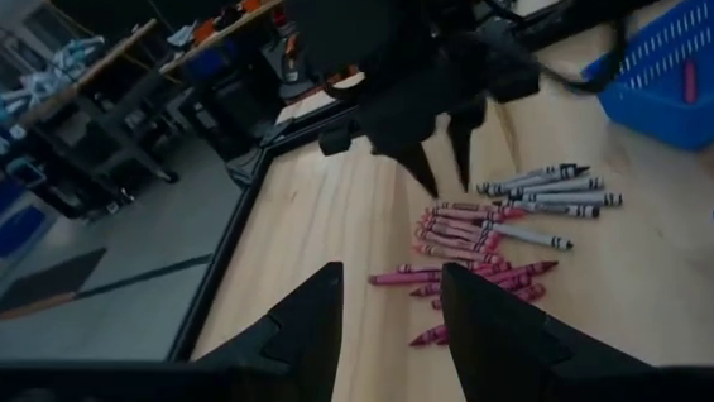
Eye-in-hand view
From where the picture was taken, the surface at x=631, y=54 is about 0.38 m away.
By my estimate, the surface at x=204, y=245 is 2.44 m from the camera.
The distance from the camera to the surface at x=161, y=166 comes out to 3.50 m.
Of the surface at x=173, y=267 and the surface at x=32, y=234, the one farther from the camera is the surface at x=32, y=234.
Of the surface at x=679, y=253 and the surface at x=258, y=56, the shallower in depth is the surface at x=679, y=253.
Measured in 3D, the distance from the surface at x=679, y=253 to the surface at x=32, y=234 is 5.13 m.
